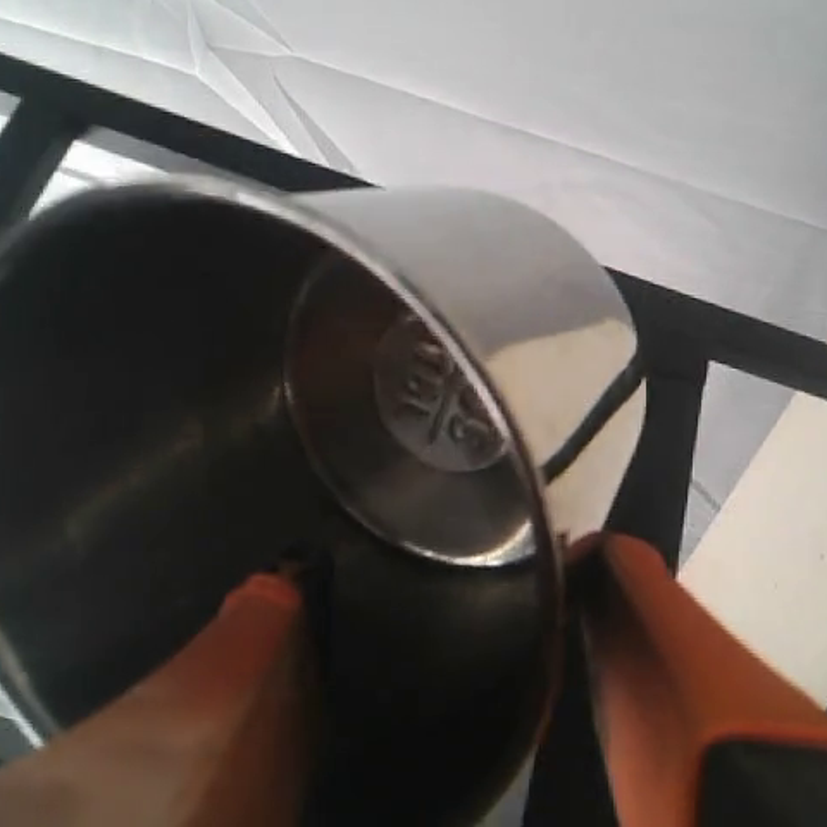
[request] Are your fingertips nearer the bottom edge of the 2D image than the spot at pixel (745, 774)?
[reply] no
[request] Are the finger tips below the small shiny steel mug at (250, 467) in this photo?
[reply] yes
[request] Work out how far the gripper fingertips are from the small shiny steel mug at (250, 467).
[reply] 5.8 cm
